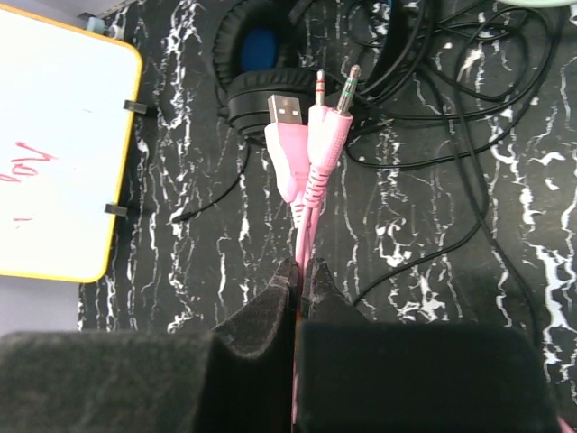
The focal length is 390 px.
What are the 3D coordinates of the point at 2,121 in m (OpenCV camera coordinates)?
(-0.371, -0.124, 0.542)

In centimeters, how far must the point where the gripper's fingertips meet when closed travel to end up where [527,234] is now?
23.2

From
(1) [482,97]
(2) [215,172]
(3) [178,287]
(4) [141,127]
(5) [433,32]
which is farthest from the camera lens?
(4) [141,127]

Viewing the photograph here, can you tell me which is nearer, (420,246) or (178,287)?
(420,246)

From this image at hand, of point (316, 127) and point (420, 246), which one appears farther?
point (420, 246)

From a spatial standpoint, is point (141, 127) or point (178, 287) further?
point (141, 127)

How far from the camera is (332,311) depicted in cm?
9.1

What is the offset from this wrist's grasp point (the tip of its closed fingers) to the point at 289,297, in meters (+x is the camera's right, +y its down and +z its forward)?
(-0.006, 0.002, -0.045)

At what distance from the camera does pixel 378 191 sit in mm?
371

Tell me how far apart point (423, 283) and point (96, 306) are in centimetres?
54.7

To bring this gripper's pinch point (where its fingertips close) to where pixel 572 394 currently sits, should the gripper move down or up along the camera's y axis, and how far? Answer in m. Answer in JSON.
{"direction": "down", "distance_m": 0.114}

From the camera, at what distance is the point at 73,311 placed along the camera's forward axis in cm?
71.0

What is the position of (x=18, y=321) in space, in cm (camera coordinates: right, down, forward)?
(-42.6, 16.6, 65.4)

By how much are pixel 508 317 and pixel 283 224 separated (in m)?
0.24

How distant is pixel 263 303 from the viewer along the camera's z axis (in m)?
0.10

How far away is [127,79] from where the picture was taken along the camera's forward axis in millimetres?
575

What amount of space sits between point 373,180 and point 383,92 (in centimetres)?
8.2

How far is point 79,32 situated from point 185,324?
0.41 meters

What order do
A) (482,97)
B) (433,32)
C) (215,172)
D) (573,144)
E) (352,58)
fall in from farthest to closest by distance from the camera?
(215,172) → (352,58) → (433,32) → (482,97) → (573,144)

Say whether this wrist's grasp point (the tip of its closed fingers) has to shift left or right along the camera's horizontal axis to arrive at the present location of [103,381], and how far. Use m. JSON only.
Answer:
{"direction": "left", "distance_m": 0.021}

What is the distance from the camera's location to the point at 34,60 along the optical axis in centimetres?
54.0

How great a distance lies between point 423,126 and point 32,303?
662 millimetres

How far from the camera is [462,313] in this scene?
31.9 cm

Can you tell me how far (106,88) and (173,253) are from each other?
249 mm

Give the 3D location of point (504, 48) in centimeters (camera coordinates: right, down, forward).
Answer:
(17.8, -13.9, 30.7)

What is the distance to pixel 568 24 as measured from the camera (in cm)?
28.0

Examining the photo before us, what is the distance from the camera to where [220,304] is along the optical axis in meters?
0.49
